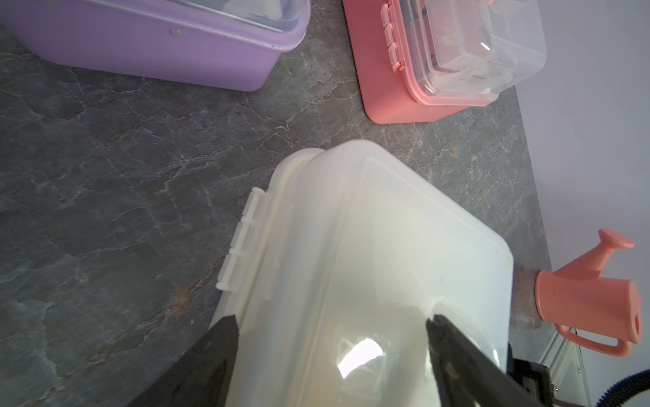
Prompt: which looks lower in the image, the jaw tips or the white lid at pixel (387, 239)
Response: In the image, the jaw tips appear lower than the white lid at pixel (387, 239).

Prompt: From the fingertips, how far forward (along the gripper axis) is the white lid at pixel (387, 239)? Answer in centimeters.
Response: 1.6 cm more.

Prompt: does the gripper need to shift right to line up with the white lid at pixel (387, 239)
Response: yes

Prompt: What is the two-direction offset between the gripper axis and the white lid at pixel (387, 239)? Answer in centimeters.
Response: You'd move 2.5 cm to the right and 3.2 cm up.

